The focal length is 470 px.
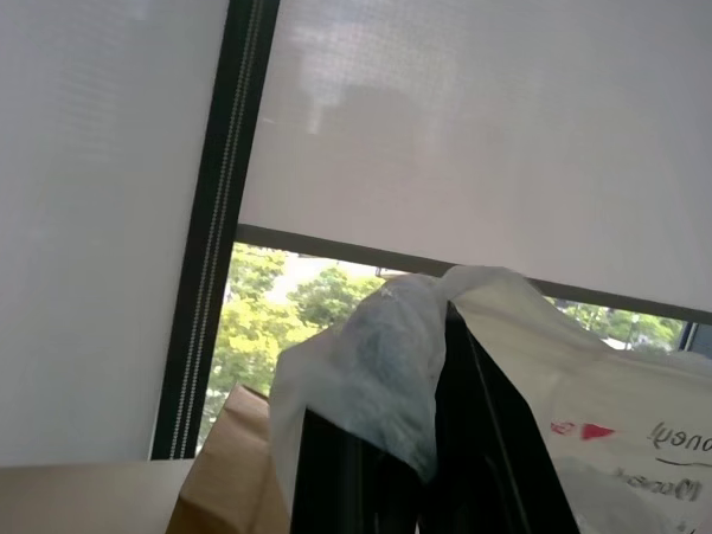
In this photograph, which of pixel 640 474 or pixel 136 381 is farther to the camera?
pixel 136 381

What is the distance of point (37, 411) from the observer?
2.092 feet

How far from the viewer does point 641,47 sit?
88.1 centimetres

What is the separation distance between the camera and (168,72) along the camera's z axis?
64.5cm

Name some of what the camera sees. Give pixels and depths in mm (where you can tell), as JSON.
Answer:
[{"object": "film", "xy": [370, 366]}, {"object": "brown paper bag", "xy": [228, 481], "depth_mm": 388}]

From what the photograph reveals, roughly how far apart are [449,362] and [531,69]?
0.90 metres

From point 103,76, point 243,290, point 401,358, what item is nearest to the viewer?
point 401,358

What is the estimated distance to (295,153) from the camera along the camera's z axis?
75.8 cm

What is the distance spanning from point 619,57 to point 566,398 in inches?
37.47

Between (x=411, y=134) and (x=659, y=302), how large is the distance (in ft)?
2.34

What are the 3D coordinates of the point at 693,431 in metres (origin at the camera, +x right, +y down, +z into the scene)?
(0.112, 0.055, 0.153)

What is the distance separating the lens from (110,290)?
667 mm

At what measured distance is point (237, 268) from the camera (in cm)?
81.2

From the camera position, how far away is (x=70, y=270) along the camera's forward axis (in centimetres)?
61.9

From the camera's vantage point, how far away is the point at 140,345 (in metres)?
0.74

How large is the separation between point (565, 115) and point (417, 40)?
322 millimetres

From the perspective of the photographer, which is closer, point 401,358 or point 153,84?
point 401,358

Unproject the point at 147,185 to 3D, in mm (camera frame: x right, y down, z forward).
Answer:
(-300, -118, 667)
